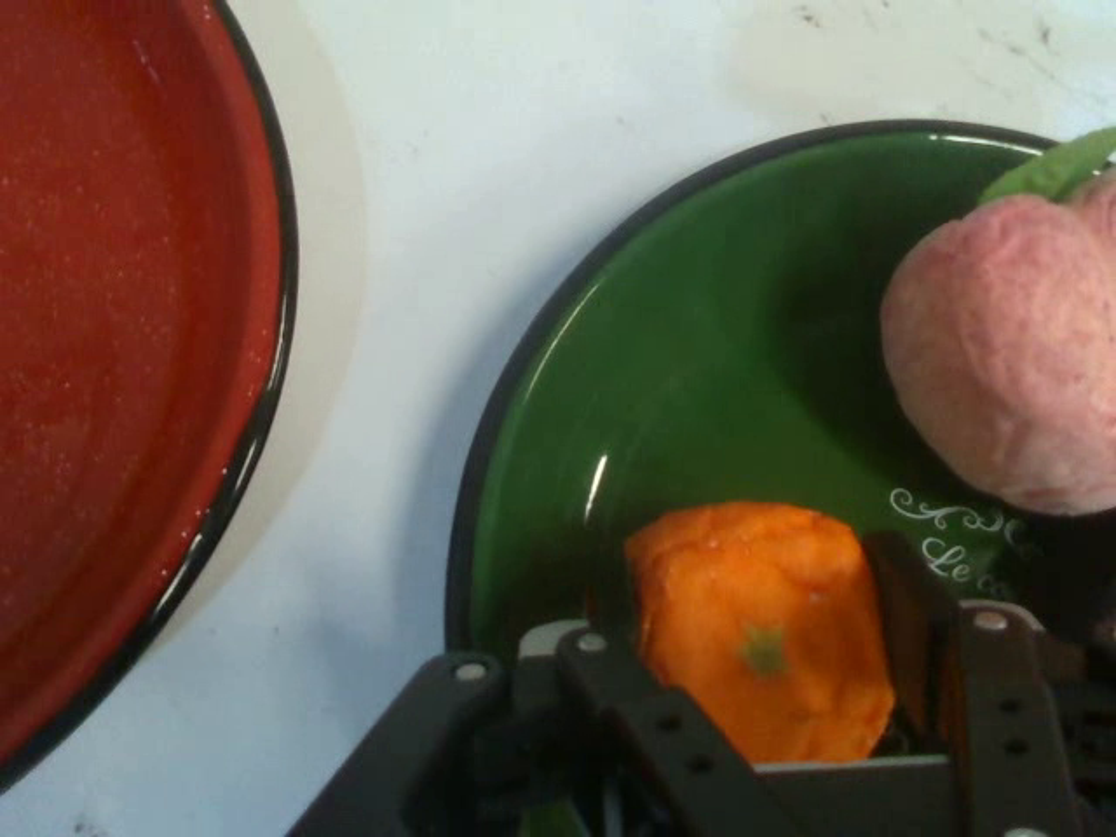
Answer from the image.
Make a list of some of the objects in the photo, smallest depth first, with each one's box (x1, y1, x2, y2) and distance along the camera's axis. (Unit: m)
pink peach: [881, 176, 1116, 514], 0.204 m
red plate: [0, 0, 295, 786], 0.236 m
green plate: [446, 122, 1050, 659], 0.252 m

